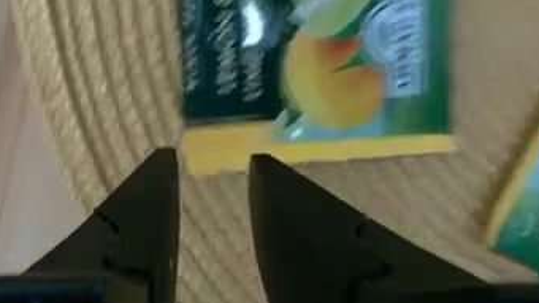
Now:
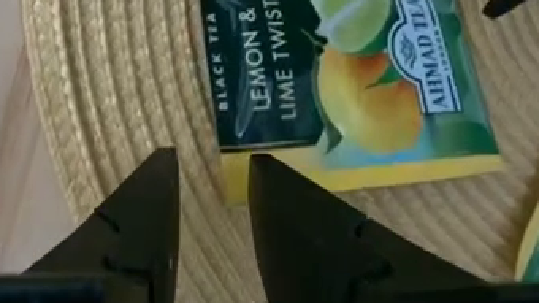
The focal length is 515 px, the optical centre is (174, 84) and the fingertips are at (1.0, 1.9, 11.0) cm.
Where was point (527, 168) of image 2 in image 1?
[509, 137]
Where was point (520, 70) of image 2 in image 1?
[508, 43]
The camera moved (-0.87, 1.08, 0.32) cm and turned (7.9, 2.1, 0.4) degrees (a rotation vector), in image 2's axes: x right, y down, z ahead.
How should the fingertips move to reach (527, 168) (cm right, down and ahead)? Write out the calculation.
Same point in image 1: (509, 137)
Lens distortion: small
Corrected for the turn = (509, 137) rotated by (-7.9, -2.1, -0.4) degrees = (491, 206)
Shift in y = 206 - 168 = 38 px
Pixels from centre = 206 - 84 = 122 px
Depth = (focal length · move down - pixels from centre · move ahead) / shift = (515 · 1.08 - 122 · 0.32) / 38 = (556.2 - 39.04) / 38 = 517.16 / 38 = 13.6 cm
Right of the camera = (x - centre x) · depth / focal length = (527 - 174) · 13.6 / 515 = 9.3 cm
Down from the camera = (y - centre y) · depth / focal length = (168 - 84) · 13.6 / 515 = 2.2 cm
Offset = (right, down, depth) - fingertips = (9.3, 2.2, 13.6) - (1.0, 1.9, 11.0) = (8.3, 0.3, 2.6) cm
Would closing now pinch that exact spot? no
